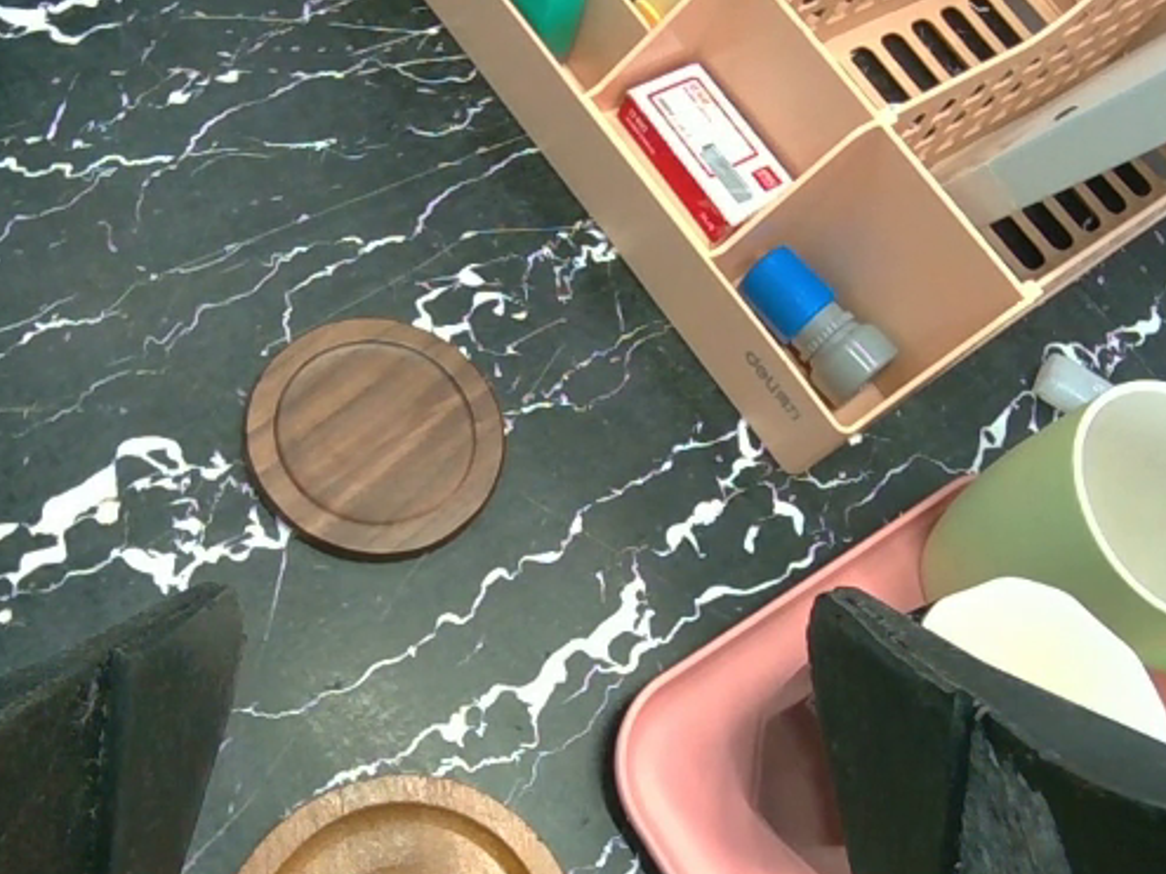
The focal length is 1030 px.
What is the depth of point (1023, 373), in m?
0.453
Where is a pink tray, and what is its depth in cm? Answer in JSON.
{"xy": [740, 839], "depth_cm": 34.0}
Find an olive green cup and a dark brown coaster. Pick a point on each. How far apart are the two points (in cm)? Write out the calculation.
Olive green cup: at (1129, 510), depth ≈ 34.2 cm
Dark brown coaster: at (373, 418), depth ≈ 35.7 cm
Difference in the image plane ≈ 25.9 cm
Depth difference = 35.7 − 34.2 = 1.5 cm
Straight-line distance = √(difference in the image plane² + depth difference²) = √(25.9² + 1.5²) = 25.9 cm
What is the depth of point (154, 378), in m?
0.348
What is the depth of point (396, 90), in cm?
41.8
